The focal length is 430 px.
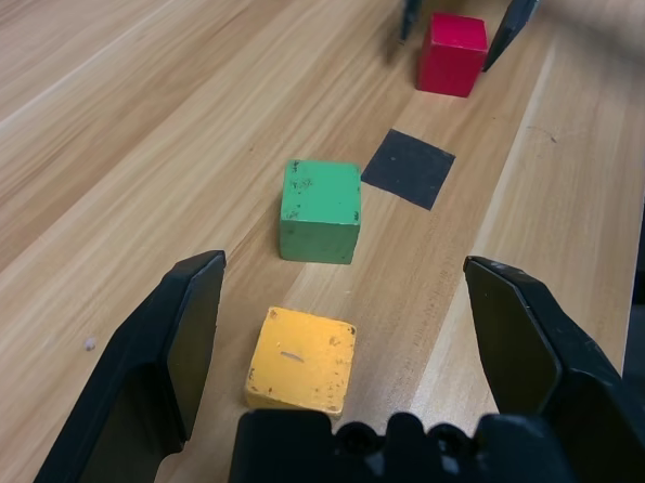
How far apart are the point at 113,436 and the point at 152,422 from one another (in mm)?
14

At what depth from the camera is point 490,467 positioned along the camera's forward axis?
55mm

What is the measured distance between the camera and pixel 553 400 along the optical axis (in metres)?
0.078

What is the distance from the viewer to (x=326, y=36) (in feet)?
1.167

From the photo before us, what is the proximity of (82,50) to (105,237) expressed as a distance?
0.181 m

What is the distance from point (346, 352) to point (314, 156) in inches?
5.91

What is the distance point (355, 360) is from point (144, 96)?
0.768 feet

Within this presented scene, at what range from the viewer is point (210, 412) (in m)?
0.187

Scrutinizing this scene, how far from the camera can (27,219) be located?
0.239m

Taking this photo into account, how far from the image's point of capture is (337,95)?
1.034 feet

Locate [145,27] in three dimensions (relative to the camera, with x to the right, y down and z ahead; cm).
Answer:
(-14.4, -17.4, 34.7)

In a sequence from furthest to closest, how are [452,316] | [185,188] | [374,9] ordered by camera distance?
[374,9] > [185,188] > [452,316]

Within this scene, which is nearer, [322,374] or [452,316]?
[322,374]

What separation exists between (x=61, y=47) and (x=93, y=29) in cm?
3.1

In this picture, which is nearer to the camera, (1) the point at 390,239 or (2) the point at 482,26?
(1) the point at 390,239

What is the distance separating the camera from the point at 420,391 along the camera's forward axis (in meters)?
0.198

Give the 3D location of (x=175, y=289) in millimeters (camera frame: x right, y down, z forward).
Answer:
(-33, 11, 95)

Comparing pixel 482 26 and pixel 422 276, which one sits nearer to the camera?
pixel 422 276

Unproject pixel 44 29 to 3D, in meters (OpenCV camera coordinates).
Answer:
(-0.220, -0.168, 0.337)

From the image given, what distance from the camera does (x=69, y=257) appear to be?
227 millimetres

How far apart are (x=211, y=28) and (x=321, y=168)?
0.210 m

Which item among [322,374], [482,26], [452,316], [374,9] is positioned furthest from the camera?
[374,9]

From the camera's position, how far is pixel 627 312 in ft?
0.754
